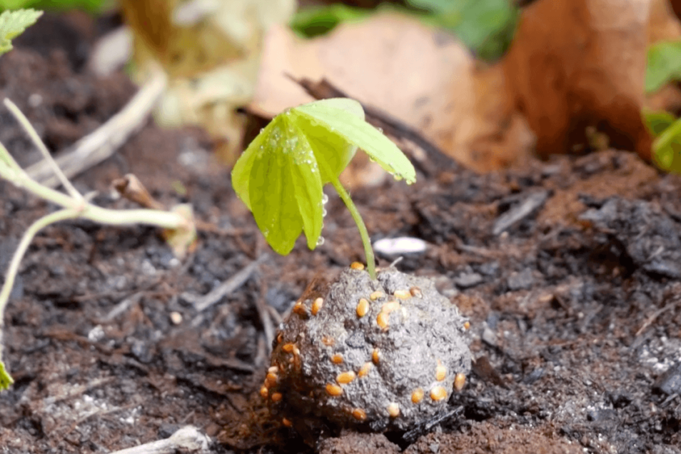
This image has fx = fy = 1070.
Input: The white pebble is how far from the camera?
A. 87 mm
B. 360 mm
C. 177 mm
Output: C.
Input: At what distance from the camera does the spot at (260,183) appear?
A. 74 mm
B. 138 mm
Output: B.
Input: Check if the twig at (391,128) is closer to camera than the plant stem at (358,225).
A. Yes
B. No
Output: B.
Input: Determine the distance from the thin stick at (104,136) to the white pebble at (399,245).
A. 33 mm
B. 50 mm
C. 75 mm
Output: C.
